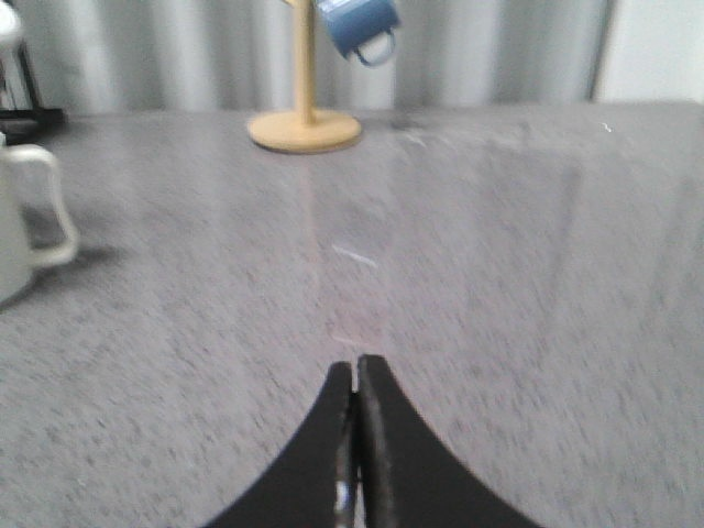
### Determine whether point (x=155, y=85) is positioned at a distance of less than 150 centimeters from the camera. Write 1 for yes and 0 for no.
1

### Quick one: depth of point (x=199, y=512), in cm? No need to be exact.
20

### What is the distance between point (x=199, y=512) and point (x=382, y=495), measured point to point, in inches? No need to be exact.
6

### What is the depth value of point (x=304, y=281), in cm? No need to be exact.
35

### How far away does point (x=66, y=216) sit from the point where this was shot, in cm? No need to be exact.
35

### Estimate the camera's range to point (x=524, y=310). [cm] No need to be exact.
31

